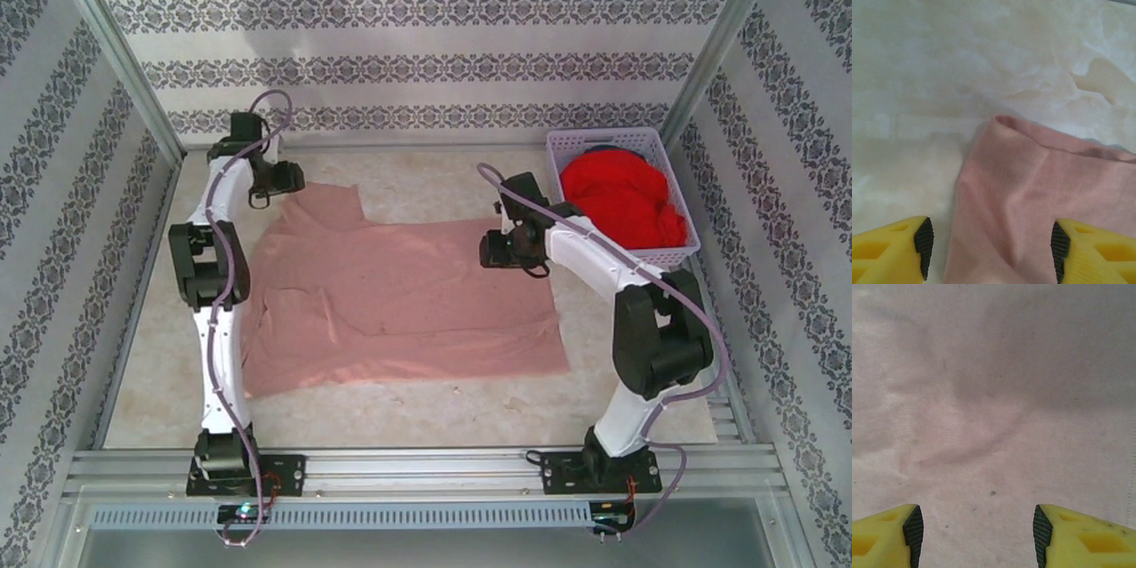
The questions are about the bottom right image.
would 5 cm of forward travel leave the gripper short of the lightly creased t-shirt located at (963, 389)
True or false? True
